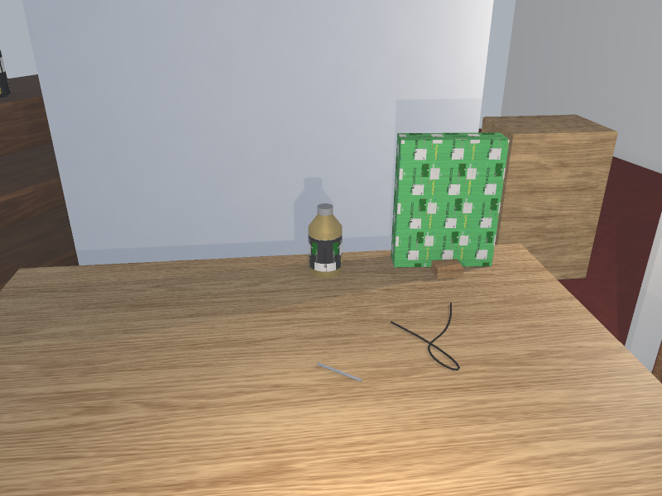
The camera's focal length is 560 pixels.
Query: Say the depth of the bottle near <325, 244>. I need it in centimeters.
Result: 104
Query: Is the distance from the camera to the point at <387, 238> greater than the distance to the block near <447, 269>? Reply YES or NO.
Result: YES
Query: Which of the two, the box near <447, 197> or the point at <257, 69>, is further from the camera?
Result: point at <257, 69>
Query: Say the depth of the point at <442, 250>. I need it in centimeters.
Result: 110
